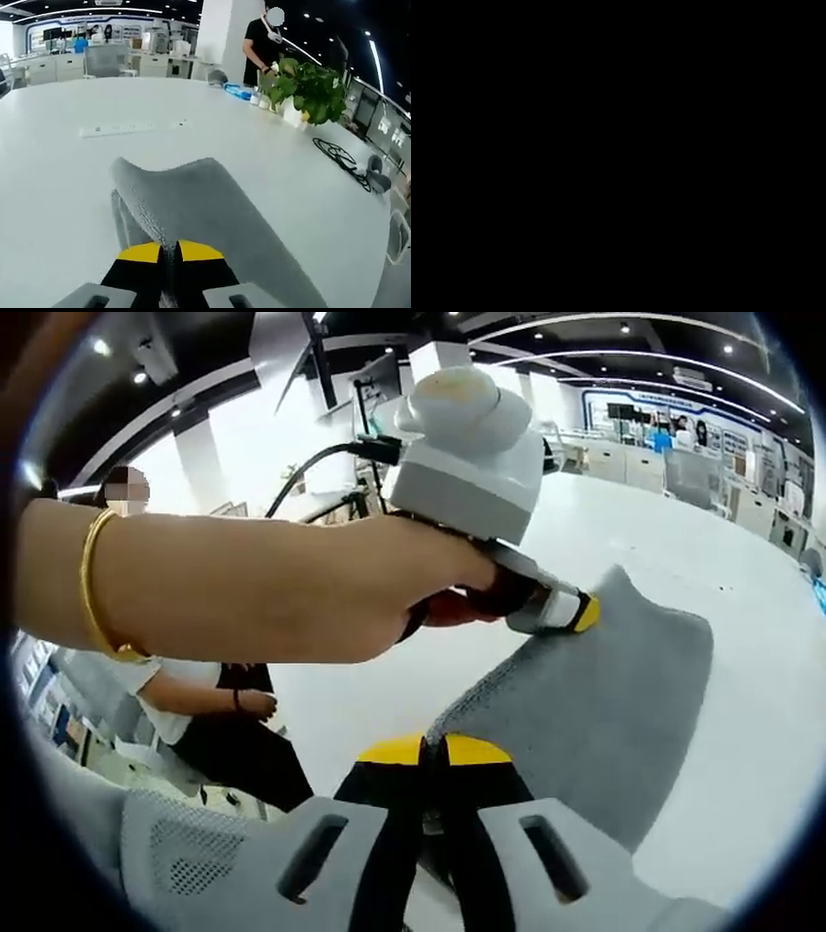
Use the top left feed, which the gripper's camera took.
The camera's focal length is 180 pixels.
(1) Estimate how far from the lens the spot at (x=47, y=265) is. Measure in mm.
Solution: Around 109 mm.
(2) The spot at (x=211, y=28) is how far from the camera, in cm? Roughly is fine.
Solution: Around 313 cm.
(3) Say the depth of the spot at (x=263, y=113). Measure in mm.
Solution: Around 763 mm.
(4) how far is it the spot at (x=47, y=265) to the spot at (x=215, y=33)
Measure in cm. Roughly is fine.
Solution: Around 383 cm.
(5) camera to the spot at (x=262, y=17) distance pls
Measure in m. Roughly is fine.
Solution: Around 1.30 m.
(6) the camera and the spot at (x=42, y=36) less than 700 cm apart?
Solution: Yes.
